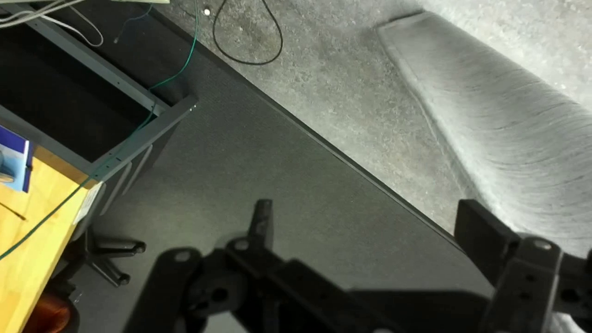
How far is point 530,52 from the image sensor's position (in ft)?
4.111

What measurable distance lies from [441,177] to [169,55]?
1351 mm

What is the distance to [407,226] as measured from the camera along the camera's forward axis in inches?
68.78

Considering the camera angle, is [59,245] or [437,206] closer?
[59,245]

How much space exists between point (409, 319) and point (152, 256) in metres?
2.314

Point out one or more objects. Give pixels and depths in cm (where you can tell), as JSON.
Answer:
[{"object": "curtain", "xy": [499, 107]}, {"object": "wooden desk", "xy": [46, 247], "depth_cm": 107.6}]

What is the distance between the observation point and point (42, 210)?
0.985 meters

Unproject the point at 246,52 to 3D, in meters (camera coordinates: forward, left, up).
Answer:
(1.441, 0.218, 0.485)

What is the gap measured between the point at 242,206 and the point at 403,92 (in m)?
1.001

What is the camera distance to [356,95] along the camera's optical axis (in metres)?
1.461

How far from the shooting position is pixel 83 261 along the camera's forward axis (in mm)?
2092

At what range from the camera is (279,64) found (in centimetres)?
144.7

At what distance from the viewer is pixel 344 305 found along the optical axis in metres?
0.080

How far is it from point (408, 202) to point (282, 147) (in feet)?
2.232

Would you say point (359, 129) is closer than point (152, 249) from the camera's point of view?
Yes

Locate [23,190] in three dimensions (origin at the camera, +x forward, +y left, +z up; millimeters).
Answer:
(947, 763, -66)

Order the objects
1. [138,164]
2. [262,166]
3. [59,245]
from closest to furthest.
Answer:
[59,245], [138,164], [262,166]

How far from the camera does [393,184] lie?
164.7cm
